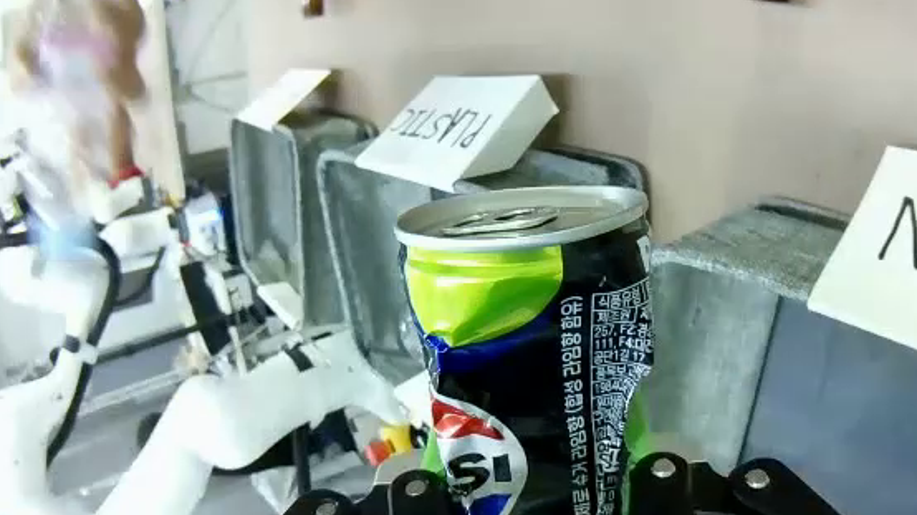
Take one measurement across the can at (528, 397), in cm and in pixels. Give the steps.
True size: about 3.7 cm
Edges: (432, 403), (632, 392)
Size in the image = sqrt((632 - 432)^2 + (403 - 392)^2) = 200 px
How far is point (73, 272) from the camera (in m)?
0.701
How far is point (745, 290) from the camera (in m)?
0.320
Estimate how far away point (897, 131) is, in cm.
24.8
